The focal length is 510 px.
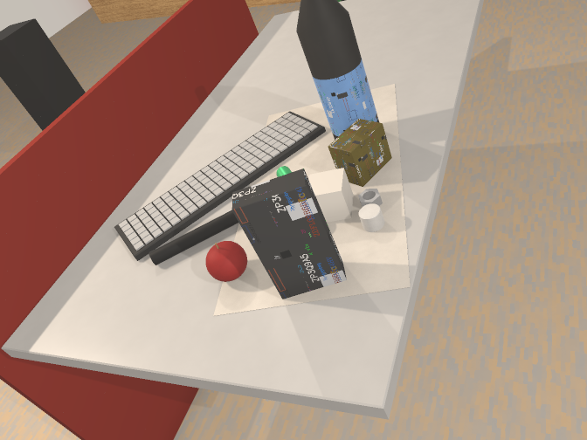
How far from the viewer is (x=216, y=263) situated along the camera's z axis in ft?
2.48

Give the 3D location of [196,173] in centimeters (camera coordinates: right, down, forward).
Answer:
(-19.4, -9.4, 104.0)

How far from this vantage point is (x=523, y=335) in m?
1.22

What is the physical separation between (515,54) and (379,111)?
1495 mm

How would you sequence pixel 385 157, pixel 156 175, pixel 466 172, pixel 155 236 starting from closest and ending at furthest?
pixel 385 157 → pixel 155 236 → pixel 156 175 → pixel 466 172

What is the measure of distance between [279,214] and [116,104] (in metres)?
0.74

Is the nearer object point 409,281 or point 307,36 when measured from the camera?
point 409,281

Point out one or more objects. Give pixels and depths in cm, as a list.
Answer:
- box (289, 234): 65.0 cm
- cylinder (371, 217): 74.4 cm
- block (333, 194): 77.5 cm

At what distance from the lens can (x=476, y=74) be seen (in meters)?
2.16

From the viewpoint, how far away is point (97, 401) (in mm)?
1149

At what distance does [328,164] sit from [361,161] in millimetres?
117

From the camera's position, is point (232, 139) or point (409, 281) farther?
point (232, 139)

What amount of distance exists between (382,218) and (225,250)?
0.24m

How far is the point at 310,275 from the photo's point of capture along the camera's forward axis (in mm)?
699

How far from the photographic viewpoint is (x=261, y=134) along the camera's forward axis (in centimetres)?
106.8

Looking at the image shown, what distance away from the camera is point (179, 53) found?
4.579 feet

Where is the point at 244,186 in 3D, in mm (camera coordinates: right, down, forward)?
(-93, -63, 970)

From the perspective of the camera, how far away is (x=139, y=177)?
1.26 m
